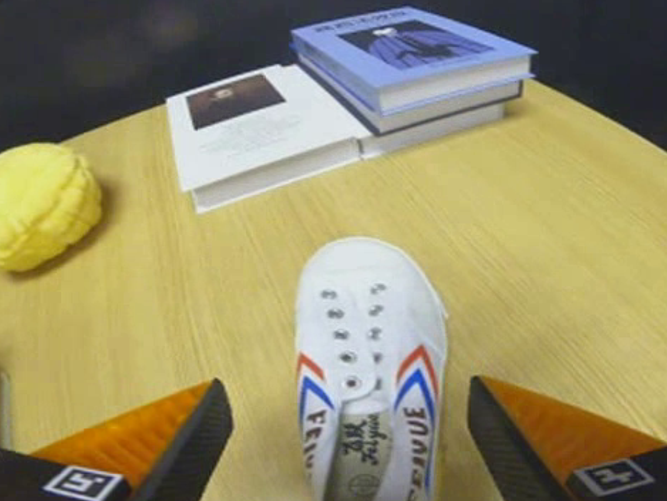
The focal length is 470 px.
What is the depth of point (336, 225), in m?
0.358
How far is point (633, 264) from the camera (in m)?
0.290
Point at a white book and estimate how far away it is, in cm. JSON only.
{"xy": [256, 127], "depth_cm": 43.8}
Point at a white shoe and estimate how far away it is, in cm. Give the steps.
Location: (370, 383)
Opposite edges: (297, 389), (440, 389)
Span in the image = 440 - 297 = 143 px
Actual span ~ 6.2 cm
Distance = focal length * actual span / span in the image = 470 * 6.2 / 143 = 20.4 cm
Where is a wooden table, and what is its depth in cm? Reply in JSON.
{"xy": [633, 255], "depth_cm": 29.6}
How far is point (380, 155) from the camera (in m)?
0.422
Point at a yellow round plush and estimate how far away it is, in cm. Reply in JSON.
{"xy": [31, 207], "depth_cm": 32.8}
